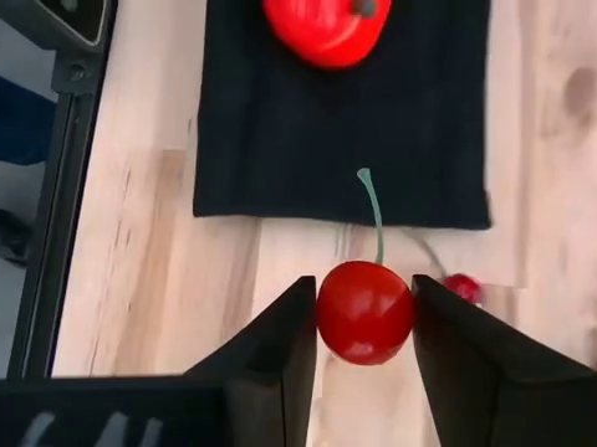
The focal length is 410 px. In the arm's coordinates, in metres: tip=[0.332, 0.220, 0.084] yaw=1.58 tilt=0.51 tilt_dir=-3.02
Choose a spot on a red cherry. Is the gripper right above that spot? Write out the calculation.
Red cherry: pixel (365, 313)
Spot straight below the gripper: (369, 293)
Error right in the picture ≈ -0.002 m
Error up in the picture ≈ -0.004 m
Picture right, in the arm's axes = (cos(yaw), sin(yaw)) = (cos(1.58), sin(1.58)) = (-0.009, 1.000)
Picture up, in the arm's axes = (-sin(yaw), cos(yaw)) = (-1.000, -0.009)
Move = error right · picture right + error up · picture up = -0.002 · (-0.009, 1.000) + (-0.004) · (-1.000, -0.009) = (0.004, -0.002) m
Goal = tip + move = (0.332, 0.220) + (0.004, -0.002) = (0.336, 0.218) m
Distance to move = √(0.004² + (-0.002)²) = 0.004 m
Lined up (within 0.02 m)? 0.004 < 0.02, so yes
